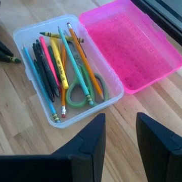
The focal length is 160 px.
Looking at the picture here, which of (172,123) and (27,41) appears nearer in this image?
(172,123)

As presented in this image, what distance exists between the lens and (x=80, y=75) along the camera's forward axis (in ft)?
1.018

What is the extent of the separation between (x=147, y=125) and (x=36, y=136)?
0.741 ft

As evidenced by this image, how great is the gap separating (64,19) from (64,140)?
0.253 meters

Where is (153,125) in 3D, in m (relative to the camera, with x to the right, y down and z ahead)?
(0.032, 0.017, 0.080)

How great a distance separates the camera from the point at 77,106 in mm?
288

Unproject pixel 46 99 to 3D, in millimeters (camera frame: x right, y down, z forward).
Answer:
(-76, 14, 289)

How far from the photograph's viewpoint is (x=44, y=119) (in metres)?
0.280

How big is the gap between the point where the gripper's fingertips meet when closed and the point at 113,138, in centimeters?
17.3

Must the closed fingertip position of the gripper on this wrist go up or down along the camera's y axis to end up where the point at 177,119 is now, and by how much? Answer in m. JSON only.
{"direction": "down", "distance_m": 0.032}

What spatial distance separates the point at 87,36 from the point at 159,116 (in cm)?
22.2

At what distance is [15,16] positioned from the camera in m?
0.390

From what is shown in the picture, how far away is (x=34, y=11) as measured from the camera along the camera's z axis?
402 millimetres

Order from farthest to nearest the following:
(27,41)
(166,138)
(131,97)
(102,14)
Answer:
(102,14) → (27,41) → (131,97) → (166,138)

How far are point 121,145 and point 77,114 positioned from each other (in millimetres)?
90

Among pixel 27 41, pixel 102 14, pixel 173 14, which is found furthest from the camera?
pixel 173 14

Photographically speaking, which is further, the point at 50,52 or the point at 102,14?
the point at 102,14

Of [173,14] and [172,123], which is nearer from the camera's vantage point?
[172,123]

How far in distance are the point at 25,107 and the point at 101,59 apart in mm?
167

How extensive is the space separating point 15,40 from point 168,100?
1.060 ft

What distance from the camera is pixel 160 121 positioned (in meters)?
0.284

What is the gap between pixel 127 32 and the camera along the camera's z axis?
382 millimetres

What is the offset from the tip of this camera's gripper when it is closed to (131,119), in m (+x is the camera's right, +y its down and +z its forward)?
(0.053, 0.031, 0.177)

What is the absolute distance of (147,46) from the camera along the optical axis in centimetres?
36.4

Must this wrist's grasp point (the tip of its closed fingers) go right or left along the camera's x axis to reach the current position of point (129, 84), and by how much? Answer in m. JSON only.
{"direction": "right", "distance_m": 0.056}

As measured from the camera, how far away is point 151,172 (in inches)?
2.98

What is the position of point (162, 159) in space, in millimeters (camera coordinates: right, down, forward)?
(29, 27, 63)
